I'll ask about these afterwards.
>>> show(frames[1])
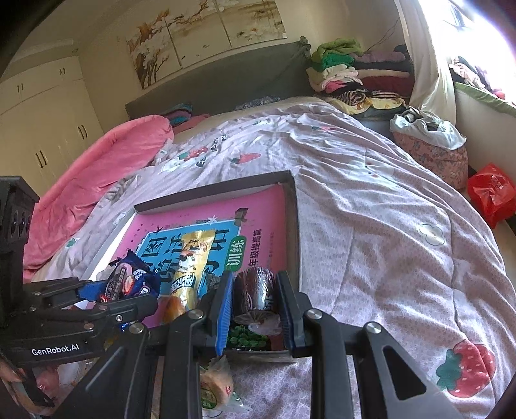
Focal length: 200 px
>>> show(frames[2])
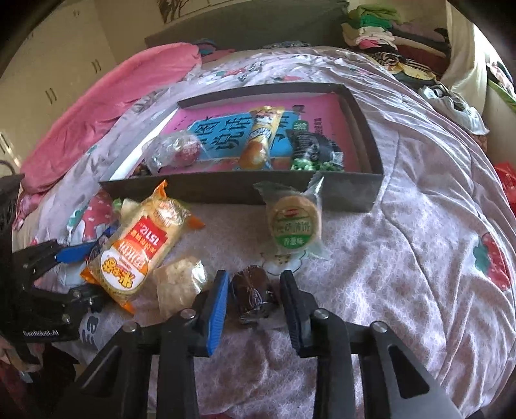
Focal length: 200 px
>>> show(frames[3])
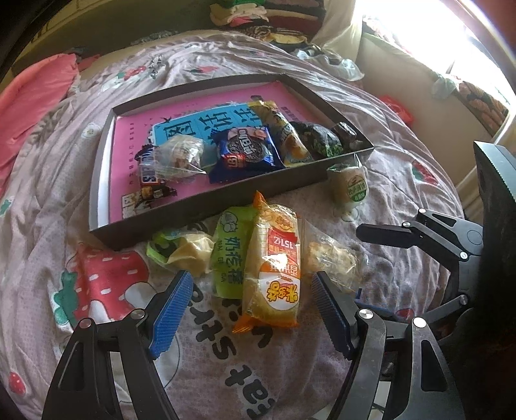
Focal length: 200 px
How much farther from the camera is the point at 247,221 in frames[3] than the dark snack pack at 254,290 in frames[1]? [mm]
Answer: 54mm
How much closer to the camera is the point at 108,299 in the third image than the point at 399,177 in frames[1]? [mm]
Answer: 106mm
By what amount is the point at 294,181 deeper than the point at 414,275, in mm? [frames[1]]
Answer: 102mm
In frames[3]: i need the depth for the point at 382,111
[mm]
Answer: 303mm
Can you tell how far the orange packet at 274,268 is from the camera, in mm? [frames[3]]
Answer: 121mm
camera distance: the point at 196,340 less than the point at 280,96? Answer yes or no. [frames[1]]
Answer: Yes
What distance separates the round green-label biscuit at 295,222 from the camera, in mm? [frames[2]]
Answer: 118mm
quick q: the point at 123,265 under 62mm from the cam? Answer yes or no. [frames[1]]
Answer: No
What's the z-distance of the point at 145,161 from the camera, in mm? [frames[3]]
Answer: 141mm
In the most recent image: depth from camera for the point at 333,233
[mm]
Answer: 174mm
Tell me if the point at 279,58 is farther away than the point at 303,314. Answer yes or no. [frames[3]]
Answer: Yes
